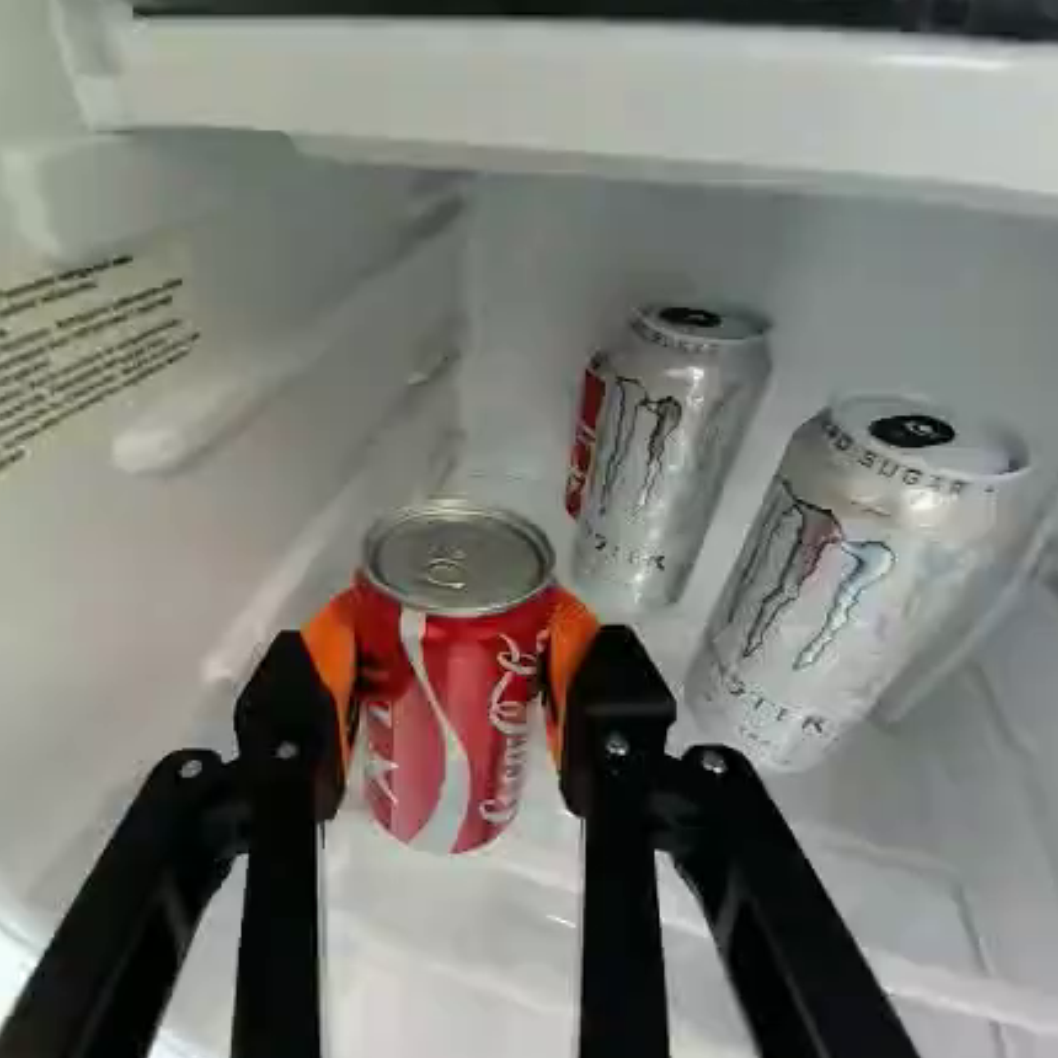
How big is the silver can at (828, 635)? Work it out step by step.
True span ≈ 14.0 cm
Edge pixels: (769, 766), (933, 408)
Span in pixels = √((933 − 769)² + (766 − 408)²) = 394 px
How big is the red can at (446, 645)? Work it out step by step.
True span ≈ 10.5 cm
Edge pixels: (412, 842), (471, 505)
Span in pixels = √((471 − 412)² + (842 − 505)²) = 342 px
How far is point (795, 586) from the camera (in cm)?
18.6
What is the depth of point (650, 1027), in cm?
7.9
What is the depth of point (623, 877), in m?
0.100
